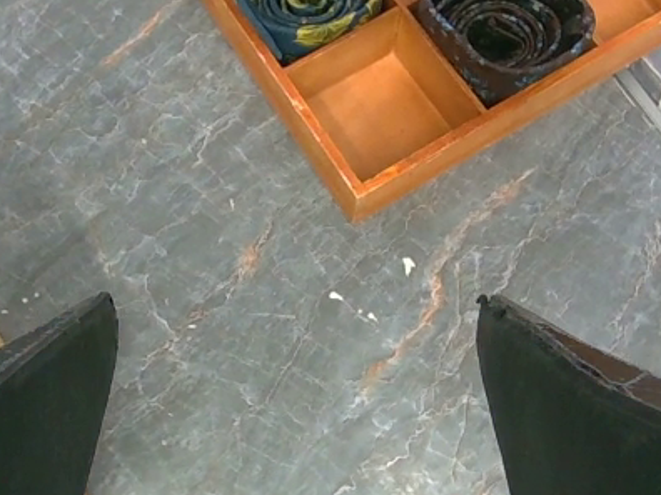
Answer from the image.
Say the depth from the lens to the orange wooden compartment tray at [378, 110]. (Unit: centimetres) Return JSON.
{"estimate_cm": 41.5}
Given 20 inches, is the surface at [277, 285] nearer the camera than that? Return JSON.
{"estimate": true}
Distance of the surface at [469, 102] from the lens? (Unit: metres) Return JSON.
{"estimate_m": 0.372}
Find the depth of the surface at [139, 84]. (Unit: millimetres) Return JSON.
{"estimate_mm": 422}
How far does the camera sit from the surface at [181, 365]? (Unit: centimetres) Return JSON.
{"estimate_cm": 37.2}
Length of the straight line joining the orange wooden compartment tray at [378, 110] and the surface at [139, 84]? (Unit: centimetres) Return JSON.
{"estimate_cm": 15.7}
